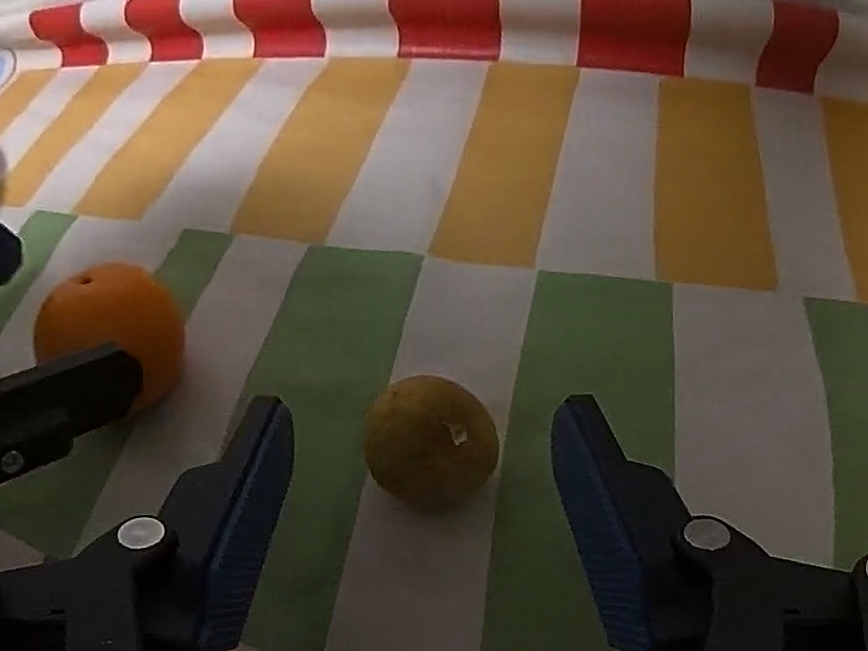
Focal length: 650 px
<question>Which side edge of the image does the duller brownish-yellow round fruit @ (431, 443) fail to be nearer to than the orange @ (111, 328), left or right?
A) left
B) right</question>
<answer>A) left</answer>
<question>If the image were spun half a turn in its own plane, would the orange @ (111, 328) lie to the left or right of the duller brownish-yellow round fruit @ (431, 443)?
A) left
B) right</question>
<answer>B) right</answer>
